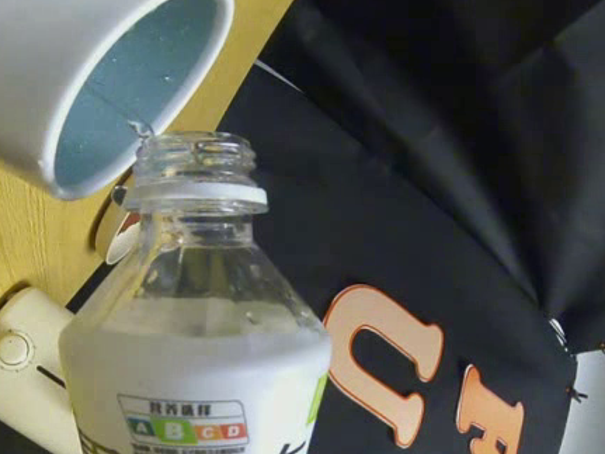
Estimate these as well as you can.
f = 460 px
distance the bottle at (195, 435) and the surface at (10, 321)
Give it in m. approx 0.357 meters
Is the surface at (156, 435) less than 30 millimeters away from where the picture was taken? No
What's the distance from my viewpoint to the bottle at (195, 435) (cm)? The camera is 6.9 centimeters from the bottle at (195, 435).
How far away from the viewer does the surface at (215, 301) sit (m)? Roughly 0.080 meters.
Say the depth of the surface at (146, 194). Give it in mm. About 89 millimeters.
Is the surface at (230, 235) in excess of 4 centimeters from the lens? Yes
